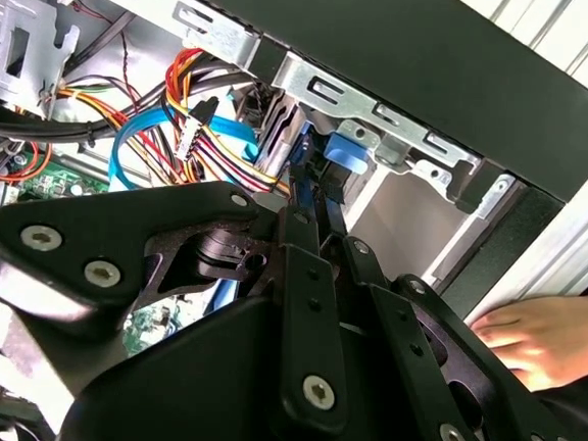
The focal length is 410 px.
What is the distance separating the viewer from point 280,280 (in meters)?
0.090

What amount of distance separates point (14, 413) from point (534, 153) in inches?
17.48

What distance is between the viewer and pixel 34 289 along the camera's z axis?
2.48 inches

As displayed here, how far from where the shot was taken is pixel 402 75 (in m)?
0.135

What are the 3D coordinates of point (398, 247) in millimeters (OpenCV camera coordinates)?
(64, 17, 248)

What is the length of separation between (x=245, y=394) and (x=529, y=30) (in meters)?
0.344

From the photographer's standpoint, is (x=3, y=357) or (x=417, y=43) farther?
(x=417, y=43)

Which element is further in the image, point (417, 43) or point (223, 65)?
point (223, 65)

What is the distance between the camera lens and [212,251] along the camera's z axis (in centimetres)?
10.9

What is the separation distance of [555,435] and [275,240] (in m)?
0.076

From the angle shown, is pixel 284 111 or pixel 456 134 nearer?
pixel 456 134

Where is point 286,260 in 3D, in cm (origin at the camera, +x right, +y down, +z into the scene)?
(-0.2, 0.9, 9.4)

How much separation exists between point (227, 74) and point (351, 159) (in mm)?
111

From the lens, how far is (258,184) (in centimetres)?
17.0

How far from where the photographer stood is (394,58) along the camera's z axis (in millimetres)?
133

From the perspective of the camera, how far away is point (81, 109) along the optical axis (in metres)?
0.292

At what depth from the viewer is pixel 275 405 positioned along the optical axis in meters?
0.062

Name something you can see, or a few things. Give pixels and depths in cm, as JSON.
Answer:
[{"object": "disk", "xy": [339, 155], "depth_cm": 15.9}]
